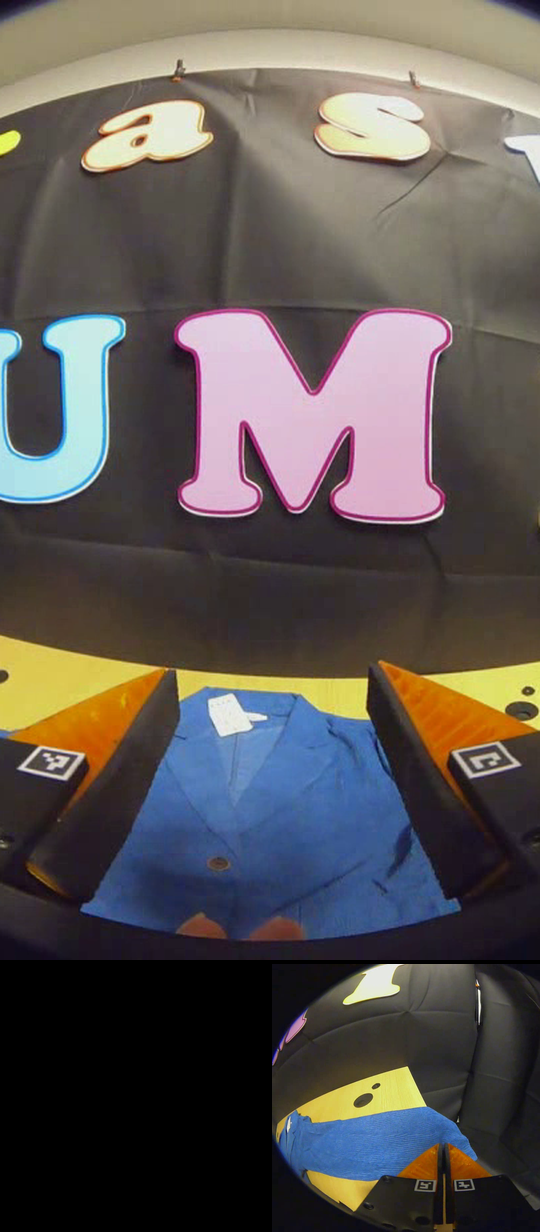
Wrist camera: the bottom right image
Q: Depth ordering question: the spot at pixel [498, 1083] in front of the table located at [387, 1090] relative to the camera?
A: No.
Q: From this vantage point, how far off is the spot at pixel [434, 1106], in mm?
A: The camera is 565 mm from the spot at pixel [434, 1106].
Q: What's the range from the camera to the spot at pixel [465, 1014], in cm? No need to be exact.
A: Somewhere near 29 cm.
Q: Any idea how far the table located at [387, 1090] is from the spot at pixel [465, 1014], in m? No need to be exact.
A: About 0.40 m apart.
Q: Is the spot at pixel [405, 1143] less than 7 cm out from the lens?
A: No.
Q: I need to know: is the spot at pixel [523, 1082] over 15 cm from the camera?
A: Yes.
